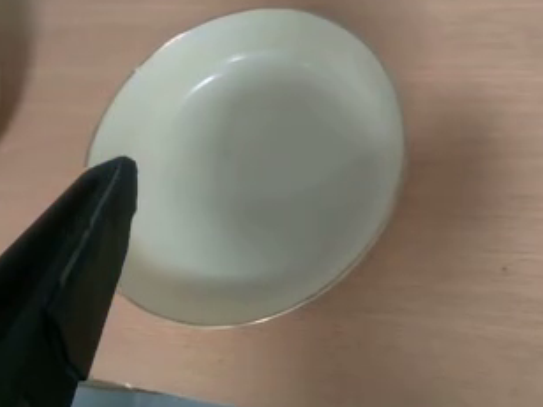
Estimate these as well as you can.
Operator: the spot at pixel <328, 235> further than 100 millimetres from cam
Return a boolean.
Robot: True
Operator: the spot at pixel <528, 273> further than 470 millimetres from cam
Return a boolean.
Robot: False
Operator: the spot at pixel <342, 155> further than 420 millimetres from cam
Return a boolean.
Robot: False
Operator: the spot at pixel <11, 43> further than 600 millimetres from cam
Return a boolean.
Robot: False
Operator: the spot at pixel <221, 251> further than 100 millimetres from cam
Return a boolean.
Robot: True
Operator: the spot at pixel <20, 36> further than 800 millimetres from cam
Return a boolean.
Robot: False
